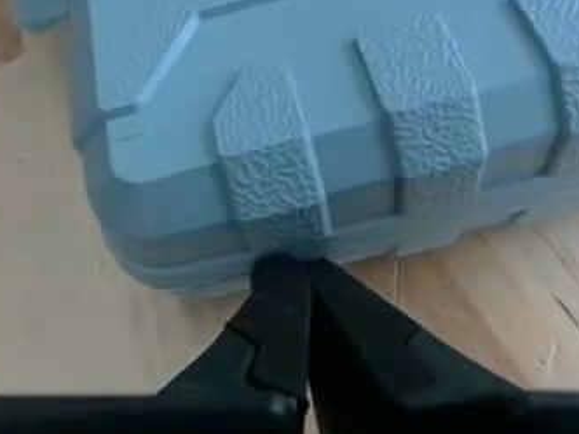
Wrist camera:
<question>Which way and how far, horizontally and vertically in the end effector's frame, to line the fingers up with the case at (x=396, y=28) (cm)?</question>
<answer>1.4 centimeters right, then 4.7 centimeters up</answer>
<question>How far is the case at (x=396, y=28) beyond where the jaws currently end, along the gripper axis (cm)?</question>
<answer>0.7 centimeters</answer>
